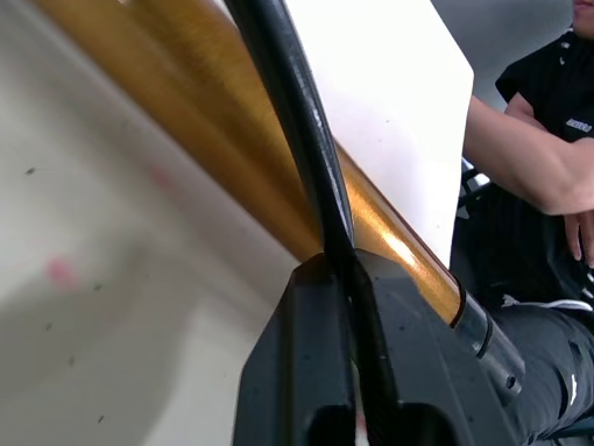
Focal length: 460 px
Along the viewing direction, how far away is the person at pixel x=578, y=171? ~0.638 meters.
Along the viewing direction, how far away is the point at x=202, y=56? ~0.095 meters.
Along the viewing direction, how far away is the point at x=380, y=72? ~0.293 meters.
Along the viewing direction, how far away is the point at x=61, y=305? ~0.087 meters.
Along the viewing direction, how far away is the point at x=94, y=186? ~0.104 meters.
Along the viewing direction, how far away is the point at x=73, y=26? ~0.092 meters.
